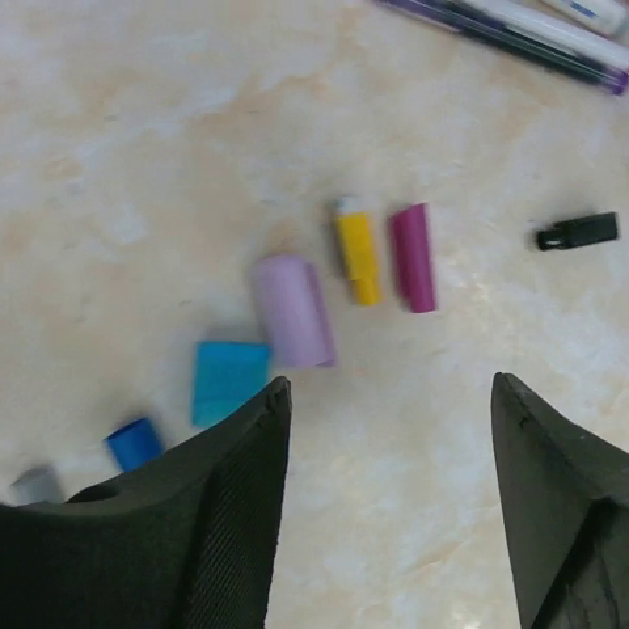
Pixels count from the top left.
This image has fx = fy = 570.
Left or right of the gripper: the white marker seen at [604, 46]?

Right

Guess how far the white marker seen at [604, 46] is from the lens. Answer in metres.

0.233 m

